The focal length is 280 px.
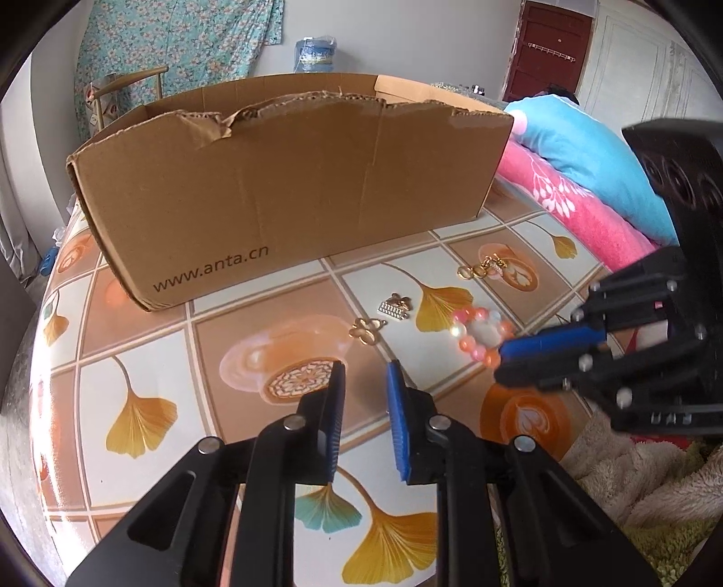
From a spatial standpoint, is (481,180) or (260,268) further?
(481,180)

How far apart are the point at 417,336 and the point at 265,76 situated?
312 millimetres

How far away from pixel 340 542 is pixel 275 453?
0.062 metres

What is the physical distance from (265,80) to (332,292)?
0.263m

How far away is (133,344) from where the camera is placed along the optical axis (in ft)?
0.407

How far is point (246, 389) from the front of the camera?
0.122 meters

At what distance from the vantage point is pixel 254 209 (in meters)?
0.131

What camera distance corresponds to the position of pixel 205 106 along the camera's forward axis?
0.207 meters

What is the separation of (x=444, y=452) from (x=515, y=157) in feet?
1.601

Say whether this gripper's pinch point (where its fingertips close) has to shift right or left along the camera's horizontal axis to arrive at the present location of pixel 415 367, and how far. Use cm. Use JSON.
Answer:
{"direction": "right", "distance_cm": 2.8}

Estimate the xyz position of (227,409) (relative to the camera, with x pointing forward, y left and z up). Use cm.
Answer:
(11.4, 6.3, -5.0)

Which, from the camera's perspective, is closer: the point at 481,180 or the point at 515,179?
the point at 481,180

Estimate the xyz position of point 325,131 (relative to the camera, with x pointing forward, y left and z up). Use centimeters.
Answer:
(11.5, 1.8, 8.4)

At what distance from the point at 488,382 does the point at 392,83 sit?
0.332 metres

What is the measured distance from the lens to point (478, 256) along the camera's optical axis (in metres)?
0.209

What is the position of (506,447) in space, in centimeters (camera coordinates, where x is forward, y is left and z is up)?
(6.5, -4.2, -4.2)

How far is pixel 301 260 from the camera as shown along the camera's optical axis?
17.6 centimetres

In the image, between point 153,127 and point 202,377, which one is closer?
point 153,127

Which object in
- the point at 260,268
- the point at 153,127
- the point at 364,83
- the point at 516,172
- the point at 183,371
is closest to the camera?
the point at 153,127

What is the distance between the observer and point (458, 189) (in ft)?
0.651

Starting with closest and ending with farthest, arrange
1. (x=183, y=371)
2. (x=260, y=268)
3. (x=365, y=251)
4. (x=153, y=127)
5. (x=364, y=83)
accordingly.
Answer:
(x=153, y=127)
(x=183, y=371)
(x=260, y=268)
(x=365, y=251)
(x=364, y=83)

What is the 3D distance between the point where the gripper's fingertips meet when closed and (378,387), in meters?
0.010

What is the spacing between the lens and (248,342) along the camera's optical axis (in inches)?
5.47

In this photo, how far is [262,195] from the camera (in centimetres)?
12.7

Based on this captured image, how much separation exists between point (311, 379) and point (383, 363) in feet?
0.124

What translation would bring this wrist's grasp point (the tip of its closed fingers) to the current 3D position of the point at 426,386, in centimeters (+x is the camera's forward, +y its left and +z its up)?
(0.3, -3.3, -0.7)

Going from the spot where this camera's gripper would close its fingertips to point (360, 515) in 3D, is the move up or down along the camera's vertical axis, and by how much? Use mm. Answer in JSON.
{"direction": "down", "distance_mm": 53}
